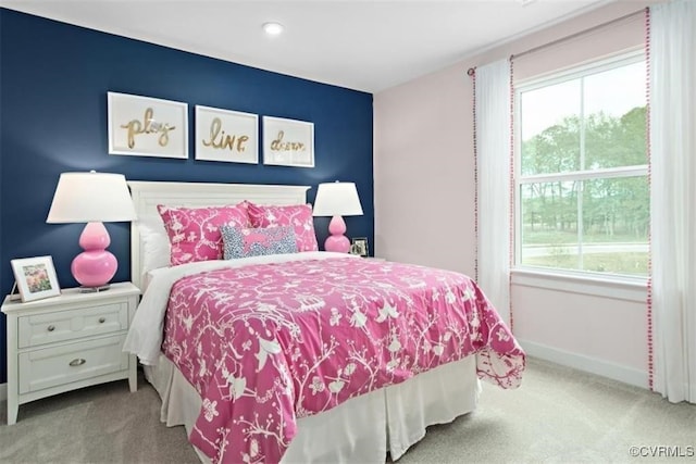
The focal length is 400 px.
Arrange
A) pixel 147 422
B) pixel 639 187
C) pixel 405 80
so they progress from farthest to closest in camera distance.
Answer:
1. pixel 405 80
2. pixel 639 187
3. pixel 147 422

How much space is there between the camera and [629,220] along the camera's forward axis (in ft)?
8.98

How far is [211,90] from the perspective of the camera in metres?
3.45

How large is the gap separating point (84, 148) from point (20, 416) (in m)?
1.76

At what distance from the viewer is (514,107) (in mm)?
3316

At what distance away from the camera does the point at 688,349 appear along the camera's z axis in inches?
92.0

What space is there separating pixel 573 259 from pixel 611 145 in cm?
87

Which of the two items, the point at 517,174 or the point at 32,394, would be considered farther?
the point at 517,174

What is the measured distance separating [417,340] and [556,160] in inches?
82.3

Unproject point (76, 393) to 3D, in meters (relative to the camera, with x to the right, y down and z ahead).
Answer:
(-1.76, 1.05, 2.59)

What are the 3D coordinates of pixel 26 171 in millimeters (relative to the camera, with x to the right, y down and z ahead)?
(-2139, -405, 2658)

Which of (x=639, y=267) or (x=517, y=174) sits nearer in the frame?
(x=639, y=267)

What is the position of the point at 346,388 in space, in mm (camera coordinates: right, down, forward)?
(-7, 645, 1646)

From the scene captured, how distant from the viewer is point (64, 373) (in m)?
2.38

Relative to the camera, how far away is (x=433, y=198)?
3984 millimetres

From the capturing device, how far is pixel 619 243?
2.79 meters

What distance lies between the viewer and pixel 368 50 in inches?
134

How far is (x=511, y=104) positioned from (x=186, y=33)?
2597 mm

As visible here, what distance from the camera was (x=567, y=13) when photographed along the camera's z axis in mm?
2807

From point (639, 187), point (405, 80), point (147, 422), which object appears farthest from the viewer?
point (405, 80)

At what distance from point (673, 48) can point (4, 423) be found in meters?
4.41

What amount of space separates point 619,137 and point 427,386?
2188 millimetres
